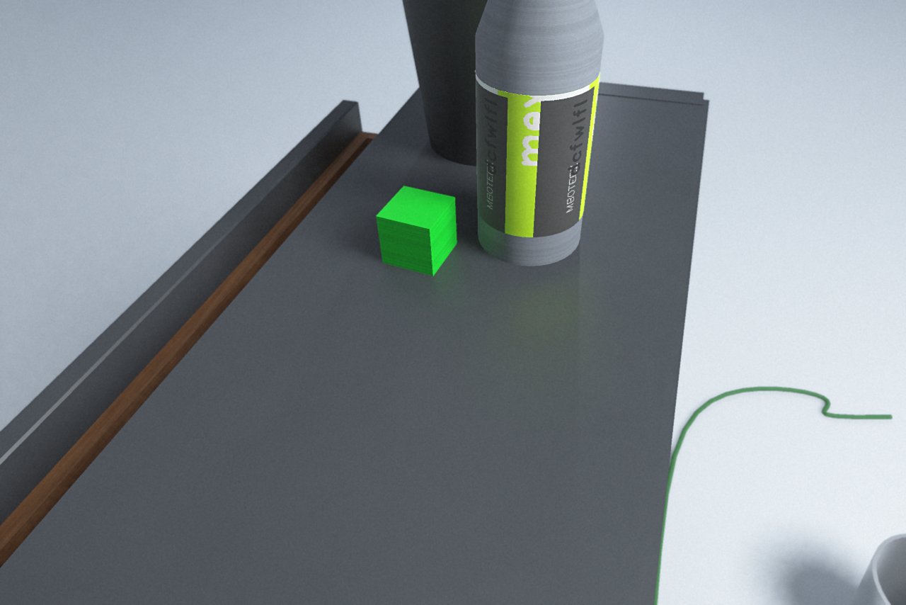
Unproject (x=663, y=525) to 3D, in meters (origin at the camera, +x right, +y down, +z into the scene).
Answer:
(0.205, 0.217, 0.621)

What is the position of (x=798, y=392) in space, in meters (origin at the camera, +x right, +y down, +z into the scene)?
(0.399, 0.104, 0.737)

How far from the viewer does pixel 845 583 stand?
579 millimetres

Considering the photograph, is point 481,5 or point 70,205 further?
point 70,205

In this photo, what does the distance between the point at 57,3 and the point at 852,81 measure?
7.085 feet

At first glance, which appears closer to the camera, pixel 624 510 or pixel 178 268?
pixel 624 510

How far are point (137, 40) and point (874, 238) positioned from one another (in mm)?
1729

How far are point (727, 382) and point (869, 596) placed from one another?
297mm

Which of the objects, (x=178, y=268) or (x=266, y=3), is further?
(x=266, y=3)

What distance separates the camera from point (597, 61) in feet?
0.723

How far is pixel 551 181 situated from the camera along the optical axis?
0.792 ft

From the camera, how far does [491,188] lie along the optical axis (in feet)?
0.827

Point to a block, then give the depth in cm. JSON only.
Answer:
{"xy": [417, 229], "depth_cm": 25.3}

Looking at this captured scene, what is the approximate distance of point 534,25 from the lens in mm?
206

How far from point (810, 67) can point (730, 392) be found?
1010 mm

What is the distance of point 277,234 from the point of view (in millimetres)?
361

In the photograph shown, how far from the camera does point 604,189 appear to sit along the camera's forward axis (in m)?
0.309

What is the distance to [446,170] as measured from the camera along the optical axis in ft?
1.075
